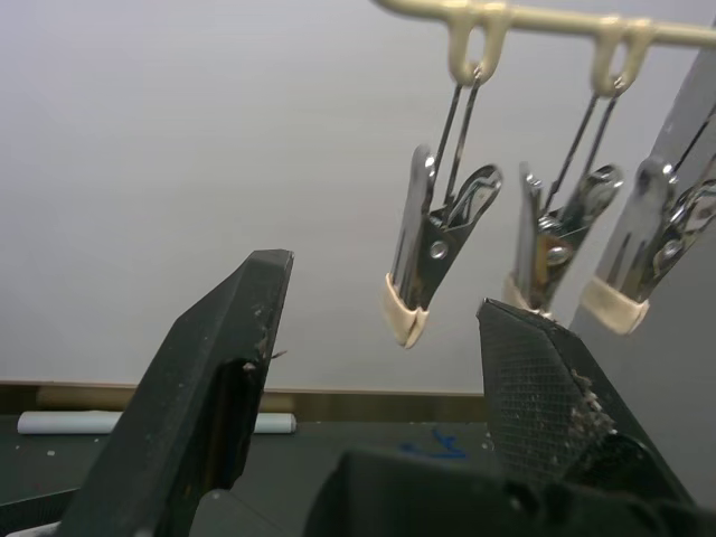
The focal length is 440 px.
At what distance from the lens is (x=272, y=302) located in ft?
0.248

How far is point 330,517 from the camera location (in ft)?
0.155

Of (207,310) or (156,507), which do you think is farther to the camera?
(207,310)

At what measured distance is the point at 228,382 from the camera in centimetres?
6.4

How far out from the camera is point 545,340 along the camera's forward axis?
0.262 ft

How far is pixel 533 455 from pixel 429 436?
0.742 meters

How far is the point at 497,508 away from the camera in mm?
49

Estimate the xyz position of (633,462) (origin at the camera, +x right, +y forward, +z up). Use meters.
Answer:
(0.039, 0.061, -0.027)

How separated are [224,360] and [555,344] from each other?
5.6 centimetres

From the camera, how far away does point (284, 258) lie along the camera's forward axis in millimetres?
91

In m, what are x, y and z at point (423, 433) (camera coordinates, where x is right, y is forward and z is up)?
(0.113, 0.766, -0.292)

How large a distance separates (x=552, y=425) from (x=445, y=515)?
0.114ft

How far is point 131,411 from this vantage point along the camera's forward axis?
0.197ft

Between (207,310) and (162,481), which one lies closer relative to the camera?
(162,481)

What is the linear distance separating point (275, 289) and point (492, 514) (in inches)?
1.92

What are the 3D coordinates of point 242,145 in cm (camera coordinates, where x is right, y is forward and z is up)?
(-14.8, 55.9, 15.3)

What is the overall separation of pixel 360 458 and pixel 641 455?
41mm

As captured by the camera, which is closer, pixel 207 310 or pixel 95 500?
pixel 95 500

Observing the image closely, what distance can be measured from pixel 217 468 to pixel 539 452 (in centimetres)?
5.2

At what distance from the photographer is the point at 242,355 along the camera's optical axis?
0.212 ft

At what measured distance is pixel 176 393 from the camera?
6.1 centimetres
